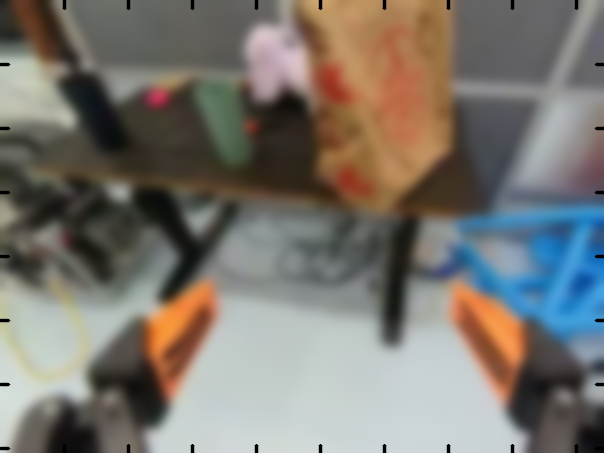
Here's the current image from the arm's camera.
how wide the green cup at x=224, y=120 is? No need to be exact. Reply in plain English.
The width across the green cup at x=224, y=120 works out to 8 centimetres.

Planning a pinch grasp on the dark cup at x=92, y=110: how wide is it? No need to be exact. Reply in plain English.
The span of the dark cup at x=92, y=110 from edge to edge is 9 centimetres.

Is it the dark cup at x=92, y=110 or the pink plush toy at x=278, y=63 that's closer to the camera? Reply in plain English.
In this photo, of the dark cup at x=92, y=110 and the pink plush toy at x=278, y=63, the one closer to the camera is the dark cup.

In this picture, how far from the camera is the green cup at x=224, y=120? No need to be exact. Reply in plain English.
Looking through the camera, the green cup at x=224, y=120 is about 58 centimetres away.

